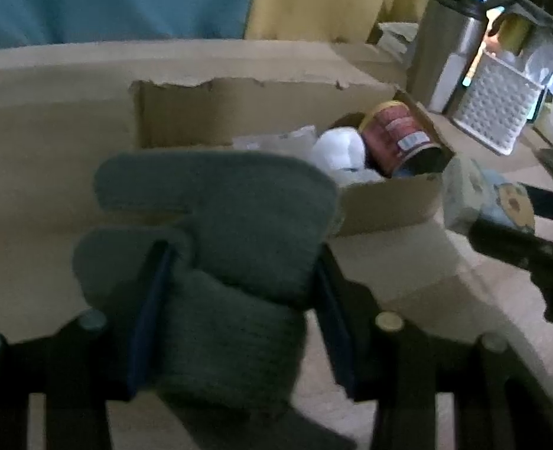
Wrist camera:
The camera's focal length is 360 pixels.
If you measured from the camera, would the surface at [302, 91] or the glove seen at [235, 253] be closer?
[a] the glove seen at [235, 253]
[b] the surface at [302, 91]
[a] the glove seen at [235, 253]
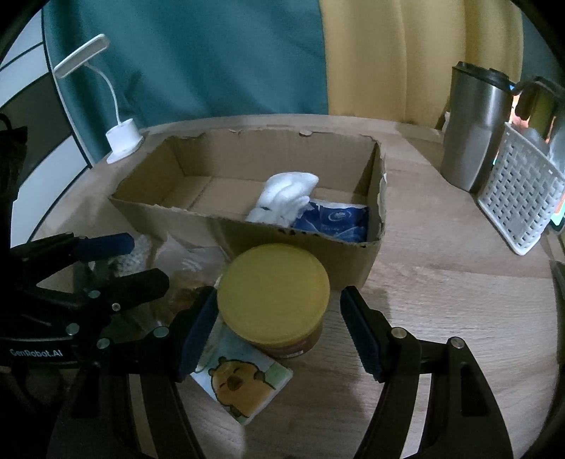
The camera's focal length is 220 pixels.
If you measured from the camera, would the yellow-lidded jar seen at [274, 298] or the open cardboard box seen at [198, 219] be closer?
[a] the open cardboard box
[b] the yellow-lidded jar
[b] the yellow-lidded jar
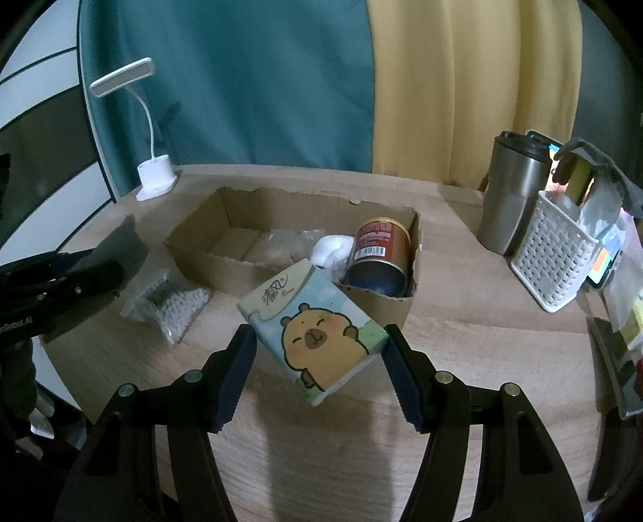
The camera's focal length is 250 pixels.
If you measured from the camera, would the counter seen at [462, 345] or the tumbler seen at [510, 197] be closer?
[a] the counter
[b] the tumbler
[a] the counter
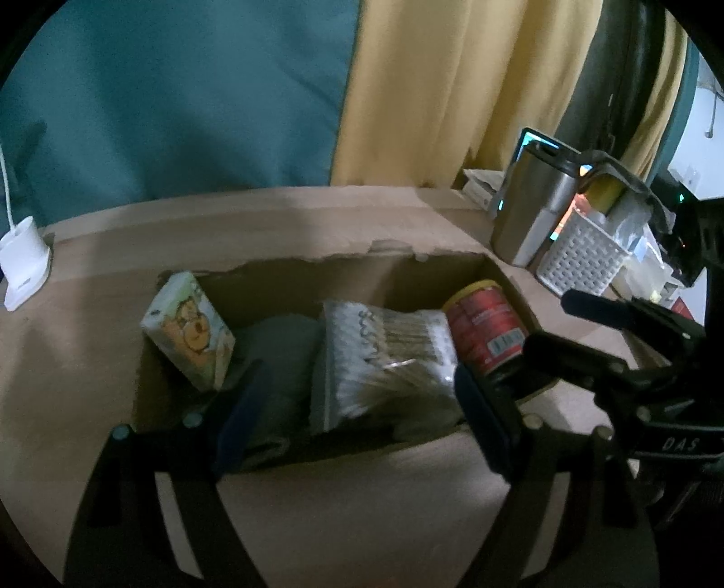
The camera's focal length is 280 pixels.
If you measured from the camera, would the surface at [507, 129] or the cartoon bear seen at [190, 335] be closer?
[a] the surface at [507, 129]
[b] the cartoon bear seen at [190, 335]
[b] the cartoon bear seen at [190, 335]
